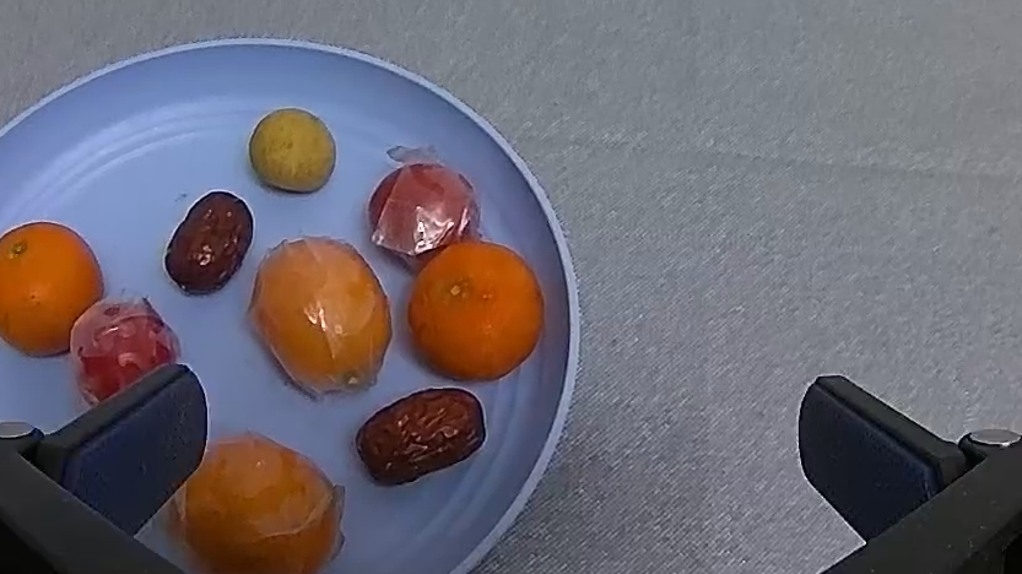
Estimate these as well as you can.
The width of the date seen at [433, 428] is 2.0 cm.
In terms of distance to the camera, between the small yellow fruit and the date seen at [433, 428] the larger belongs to the small yellow fruit.
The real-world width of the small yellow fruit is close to 2.7 cm.
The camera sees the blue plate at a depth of 28.7 cm.
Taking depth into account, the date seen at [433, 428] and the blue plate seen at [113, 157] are 14.5 cm apart.
